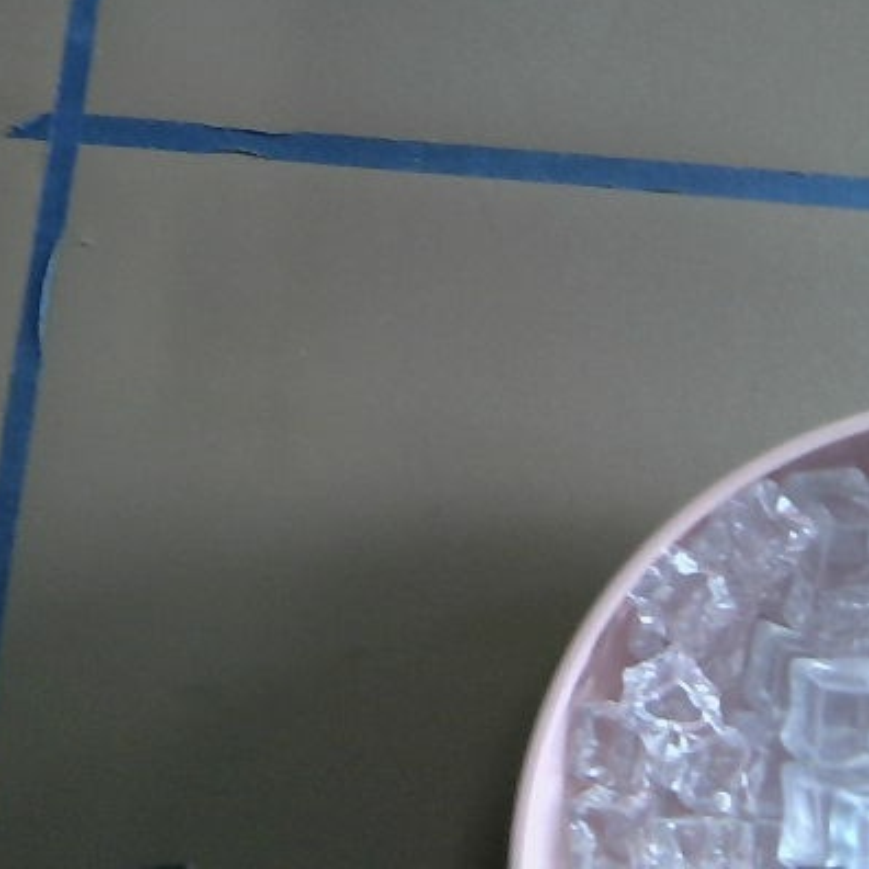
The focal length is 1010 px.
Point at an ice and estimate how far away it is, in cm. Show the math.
Location: (848, 703)
Opposite edges: (847, 659), (847, 766)
Size in pixels = 766 - 659 = 107 px
Actual size ≈ 2.5 cm
Distance from the camera = focal length * actual size / size in pixels = 1010 * 2.5 / 107 = 23.6 cm
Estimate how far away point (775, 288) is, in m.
0.308
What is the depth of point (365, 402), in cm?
31.5
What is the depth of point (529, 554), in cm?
30.7
